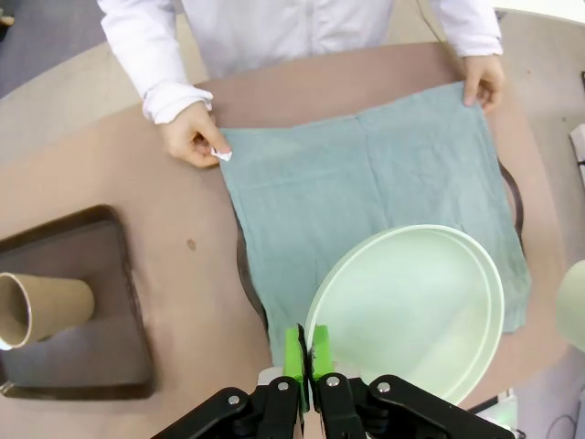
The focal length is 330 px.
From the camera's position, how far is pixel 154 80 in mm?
380

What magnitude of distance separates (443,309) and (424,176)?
12.38 inches

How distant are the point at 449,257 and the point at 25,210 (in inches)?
21.59

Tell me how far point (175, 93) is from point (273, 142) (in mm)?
146

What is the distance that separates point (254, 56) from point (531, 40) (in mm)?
1814

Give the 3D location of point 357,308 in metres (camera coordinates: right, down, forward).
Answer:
(0.037, 0.043, 0.168)

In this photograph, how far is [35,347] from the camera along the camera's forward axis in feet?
1.25

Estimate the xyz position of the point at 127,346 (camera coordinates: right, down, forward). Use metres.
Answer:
(-0.224, 0.167, 0.406)

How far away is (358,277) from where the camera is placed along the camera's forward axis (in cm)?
16.6

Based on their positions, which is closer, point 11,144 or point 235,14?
point 235,14

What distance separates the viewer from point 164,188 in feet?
1.42

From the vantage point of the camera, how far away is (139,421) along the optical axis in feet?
1.30

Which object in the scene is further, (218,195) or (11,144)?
(11,144)

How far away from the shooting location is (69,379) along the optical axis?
38.6 cm

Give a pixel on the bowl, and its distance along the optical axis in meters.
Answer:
(411,312), 0.172 meters

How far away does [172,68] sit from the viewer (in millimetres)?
385

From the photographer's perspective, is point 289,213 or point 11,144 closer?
point 289,213

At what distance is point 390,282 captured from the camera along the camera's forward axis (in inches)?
6.59
